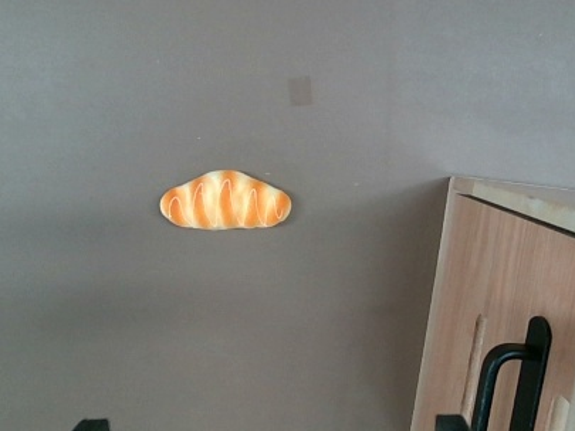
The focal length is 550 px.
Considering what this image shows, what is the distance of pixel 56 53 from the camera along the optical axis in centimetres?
59.0

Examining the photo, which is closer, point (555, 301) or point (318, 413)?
point (555, 301)

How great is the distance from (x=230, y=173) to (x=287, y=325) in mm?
184

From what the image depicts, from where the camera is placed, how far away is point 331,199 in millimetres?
604

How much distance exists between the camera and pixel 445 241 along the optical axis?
596 mm

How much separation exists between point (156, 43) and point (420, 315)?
414mm

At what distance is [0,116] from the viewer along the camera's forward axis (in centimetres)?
60.0

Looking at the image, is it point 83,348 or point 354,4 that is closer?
point 354,4

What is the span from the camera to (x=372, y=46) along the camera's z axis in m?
0.582

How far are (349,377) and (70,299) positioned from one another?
0.329 meters

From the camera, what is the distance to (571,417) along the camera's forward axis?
0.296 meters

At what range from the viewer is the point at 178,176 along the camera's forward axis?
604mm

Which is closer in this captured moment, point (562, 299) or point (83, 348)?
point (562, 299)

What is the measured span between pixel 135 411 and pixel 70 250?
0.661 ft

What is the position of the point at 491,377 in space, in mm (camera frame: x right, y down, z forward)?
(133, 106, 351)

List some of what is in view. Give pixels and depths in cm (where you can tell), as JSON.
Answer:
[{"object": "top drawer", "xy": [500, 336]}, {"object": "slim black bar handle", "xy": [523, 393], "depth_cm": 36.0}]

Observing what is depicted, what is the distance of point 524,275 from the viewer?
1.271ft

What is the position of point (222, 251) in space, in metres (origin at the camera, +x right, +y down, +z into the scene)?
(-0.072, 0.040, 0.614)
